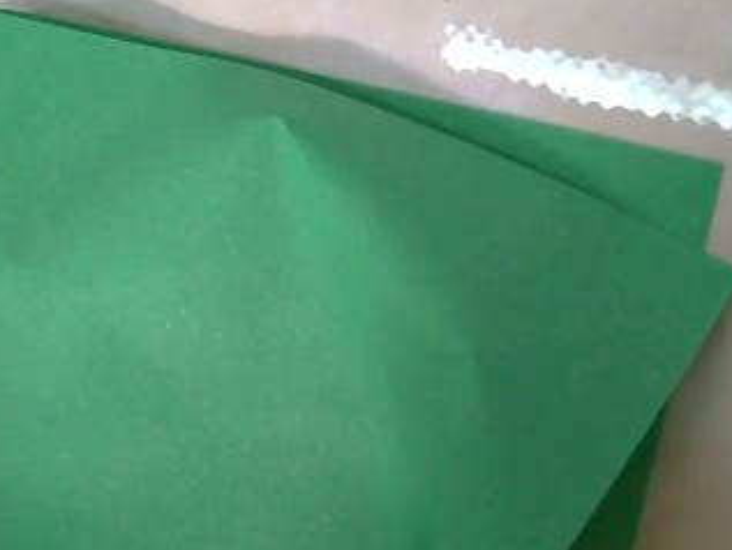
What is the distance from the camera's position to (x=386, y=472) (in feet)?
0.278

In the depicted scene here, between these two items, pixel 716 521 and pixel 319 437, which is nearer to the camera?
pixel 716 521

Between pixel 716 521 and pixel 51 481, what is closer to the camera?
pixel 716 521

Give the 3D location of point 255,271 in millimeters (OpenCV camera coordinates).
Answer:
(-11, 0, 90)

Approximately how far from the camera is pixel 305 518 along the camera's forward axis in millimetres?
93

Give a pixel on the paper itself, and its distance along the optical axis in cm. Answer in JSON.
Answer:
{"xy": [197, 424], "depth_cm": 10.0}

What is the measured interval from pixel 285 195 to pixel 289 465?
0.028 metres

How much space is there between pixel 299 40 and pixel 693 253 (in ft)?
0.135

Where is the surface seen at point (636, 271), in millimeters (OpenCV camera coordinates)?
(20, 0, 66)

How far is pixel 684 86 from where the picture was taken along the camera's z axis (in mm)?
63

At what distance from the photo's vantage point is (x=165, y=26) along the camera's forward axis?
3.79 inches

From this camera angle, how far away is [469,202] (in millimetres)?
74

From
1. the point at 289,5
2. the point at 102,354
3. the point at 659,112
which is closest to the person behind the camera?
the point at 659,112

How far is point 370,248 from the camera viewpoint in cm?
8.0

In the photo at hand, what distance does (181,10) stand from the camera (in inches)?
3.71

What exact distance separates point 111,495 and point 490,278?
6.3cm

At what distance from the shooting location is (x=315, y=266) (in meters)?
0.085
